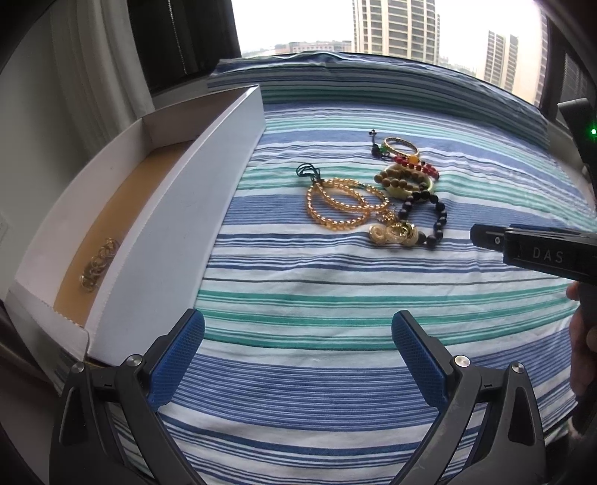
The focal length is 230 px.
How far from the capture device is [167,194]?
0.524 feet

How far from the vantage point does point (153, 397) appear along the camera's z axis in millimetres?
55

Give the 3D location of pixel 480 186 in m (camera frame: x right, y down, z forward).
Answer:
(0.297, -0.096, 0.276)

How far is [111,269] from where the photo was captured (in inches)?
4.45

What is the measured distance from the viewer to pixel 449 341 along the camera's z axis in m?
0.16

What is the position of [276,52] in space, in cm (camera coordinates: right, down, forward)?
(-6.7, -63.8, 55.9)

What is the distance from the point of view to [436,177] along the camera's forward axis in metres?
0.28

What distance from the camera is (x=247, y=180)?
1.043 feet

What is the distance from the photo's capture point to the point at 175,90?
534 mm

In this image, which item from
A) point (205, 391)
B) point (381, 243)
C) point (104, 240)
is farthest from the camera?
point (104, 240)

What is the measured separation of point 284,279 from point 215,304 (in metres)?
0.07

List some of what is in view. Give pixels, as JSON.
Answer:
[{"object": "gold chain", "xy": [97, 266]}]

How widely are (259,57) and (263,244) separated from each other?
62.4cm

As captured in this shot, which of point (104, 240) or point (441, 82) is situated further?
point (441, 82)

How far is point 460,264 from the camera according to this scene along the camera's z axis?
0.659 feet

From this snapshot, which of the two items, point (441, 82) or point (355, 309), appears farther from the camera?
point (441, 82)

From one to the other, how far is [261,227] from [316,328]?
0.425ft

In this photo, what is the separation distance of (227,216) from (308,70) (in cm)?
48.0
